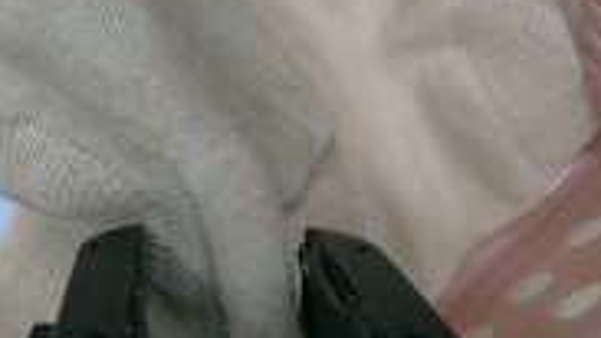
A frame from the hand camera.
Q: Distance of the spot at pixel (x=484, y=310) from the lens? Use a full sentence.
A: The spot at pixel (x=484, y=310) is at a depth of 5.9 inches.
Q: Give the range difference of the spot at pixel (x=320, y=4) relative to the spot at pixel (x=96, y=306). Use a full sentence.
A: Subtracting the depth of the spot at pixel (x=96, y=306) from that of the spot at pixel (x=320, y=4) gives 3.2 inches.
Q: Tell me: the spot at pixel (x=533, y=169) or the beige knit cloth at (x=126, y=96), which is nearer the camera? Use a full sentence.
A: Between the spot at pixel (x=533, y=169) and the beige knit cloth at (x=126, y=96), the one more in the foreground is the beige knit cloth at (x=126, y=96).
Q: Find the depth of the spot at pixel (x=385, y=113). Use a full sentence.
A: The range from the camera to the spot at pixel (x=385, y=113) is 6.2 inches.
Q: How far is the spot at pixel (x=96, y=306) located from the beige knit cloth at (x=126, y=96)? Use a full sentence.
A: A straight line from the spot at pixel (x=96, y=306) to the beige knit cloth at (x=126, y=96) would be 1.3 inches long.
